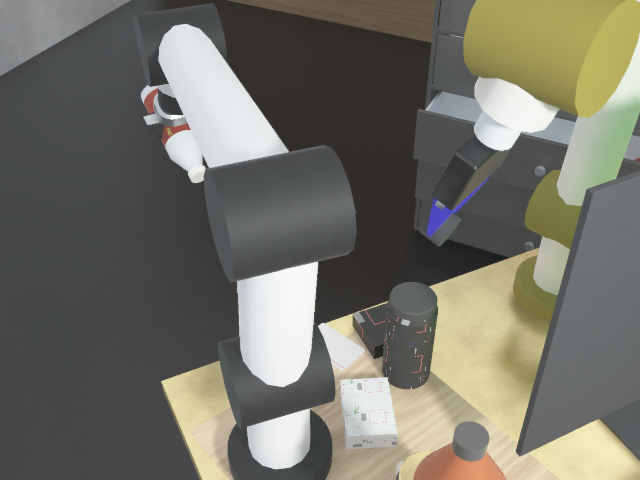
Prompt: How far from the camera would you say the card near (340, 347) is? Use cm. Number only.
Response: 114.5

Prompt: What distance separates the jar near (409, 335) from the box near (368, 413)? Use cm. Number only.
Response: 11.8

Prompt: Which is nearer to us in this shot, the jar near (409, 335) or point (554, 272)?
Response: jar near (409, 335)

Prompt: What depth would a depth sensor at the camera report for the box near (368, 413)? Use cm. Number only.
Response: 101.6

Prompt: Depth reading at point (611, 345)? Use cm. Number only.
Response: 82.1

Prompt: I want to know how far point (370, 331) is from the camera. Use cm. Number only.
Response: 113.4

Prompt: Point (70, 124) or point (225, 12), farther from camera?
Response: point (225, 12)

